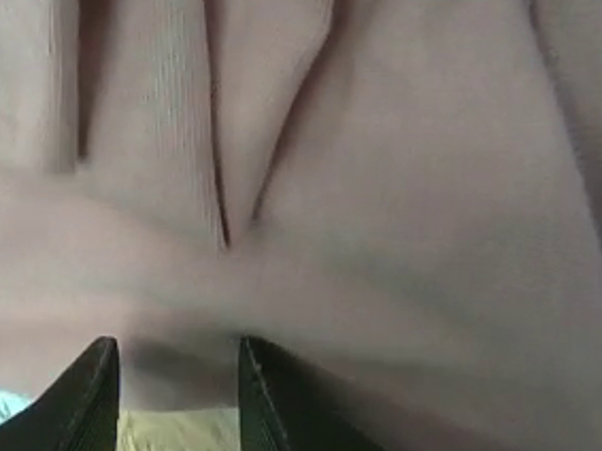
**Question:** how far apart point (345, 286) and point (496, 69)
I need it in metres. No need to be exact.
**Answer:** 0.04 m or so.

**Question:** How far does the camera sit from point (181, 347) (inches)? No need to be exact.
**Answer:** Depth: 6 in.

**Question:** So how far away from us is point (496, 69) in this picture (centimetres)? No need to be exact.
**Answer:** The camera is 12 cm from point (496, 69).

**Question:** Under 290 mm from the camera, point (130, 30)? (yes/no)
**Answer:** yes

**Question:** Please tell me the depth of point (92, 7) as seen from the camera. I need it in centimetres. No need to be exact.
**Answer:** Around 14 cm.

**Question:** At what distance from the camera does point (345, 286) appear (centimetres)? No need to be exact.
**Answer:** Maybe 14 cm.

